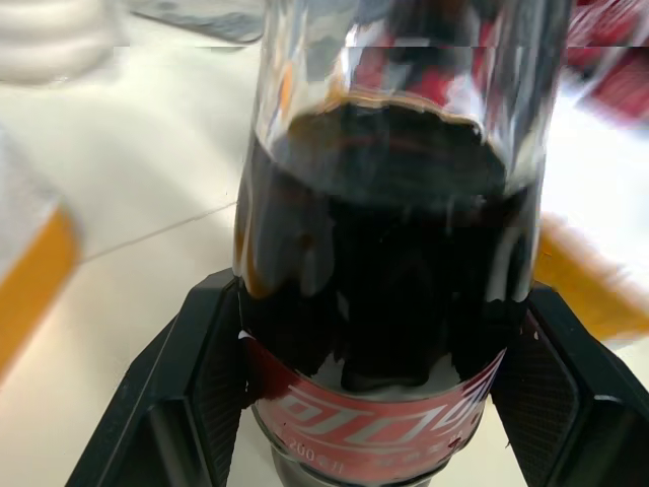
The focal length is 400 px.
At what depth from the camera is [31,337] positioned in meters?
0.19

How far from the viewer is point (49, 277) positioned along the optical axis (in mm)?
196

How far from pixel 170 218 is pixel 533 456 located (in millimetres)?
228

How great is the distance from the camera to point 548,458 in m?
0.06

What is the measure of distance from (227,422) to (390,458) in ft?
0.10

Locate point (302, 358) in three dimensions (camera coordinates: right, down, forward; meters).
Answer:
(-0.003, 0.018, 0.062)

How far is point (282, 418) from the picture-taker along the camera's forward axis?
0.07 metres

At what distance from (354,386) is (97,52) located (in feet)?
1.31

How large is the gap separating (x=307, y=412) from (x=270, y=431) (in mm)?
16

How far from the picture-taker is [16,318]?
0.18 m

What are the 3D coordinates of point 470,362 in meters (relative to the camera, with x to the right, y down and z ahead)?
(0.023, 0.018, 0.062)

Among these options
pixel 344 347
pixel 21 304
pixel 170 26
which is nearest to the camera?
pixel 344 347

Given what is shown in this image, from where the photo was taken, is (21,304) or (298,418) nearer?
(298,418)

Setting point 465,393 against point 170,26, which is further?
point 170,26

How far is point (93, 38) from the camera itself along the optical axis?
0.34 metres

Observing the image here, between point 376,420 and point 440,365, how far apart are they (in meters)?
0.01

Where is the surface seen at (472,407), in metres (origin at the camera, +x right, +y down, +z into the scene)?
(0.026, 0.028, 0.069)

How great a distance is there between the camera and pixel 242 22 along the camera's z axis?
41.4cm

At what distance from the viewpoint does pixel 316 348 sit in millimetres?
60

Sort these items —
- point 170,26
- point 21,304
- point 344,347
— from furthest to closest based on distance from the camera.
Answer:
1. point 170,26
2. point 21,304
3. point 344,347

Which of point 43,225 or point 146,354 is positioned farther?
point 43,225

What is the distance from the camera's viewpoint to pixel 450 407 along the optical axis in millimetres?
65
